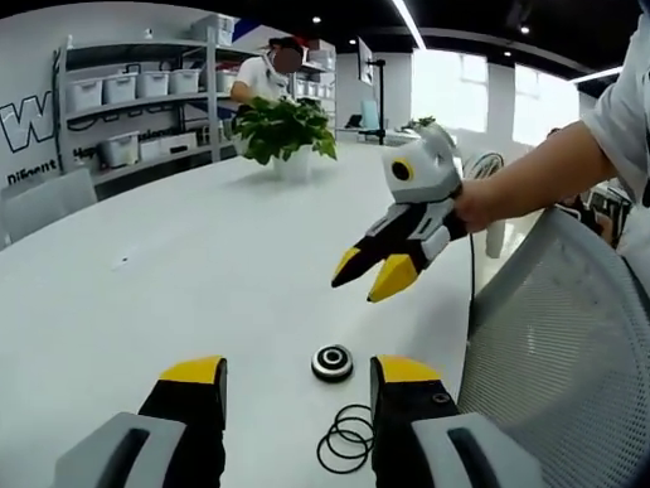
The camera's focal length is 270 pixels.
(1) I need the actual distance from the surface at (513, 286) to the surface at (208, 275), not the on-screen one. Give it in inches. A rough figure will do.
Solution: 18
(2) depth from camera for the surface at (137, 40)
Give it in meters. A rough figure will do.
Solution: 1.24
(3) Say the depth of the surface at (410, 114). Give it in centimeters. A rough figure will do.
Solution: 481
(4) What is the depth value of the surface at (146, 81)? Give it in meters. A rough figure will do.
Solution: 1.47
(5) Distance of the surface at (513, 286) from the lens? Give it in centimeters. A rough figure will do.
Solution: 30
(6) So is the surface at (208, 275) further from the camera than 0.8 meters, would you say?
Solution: No
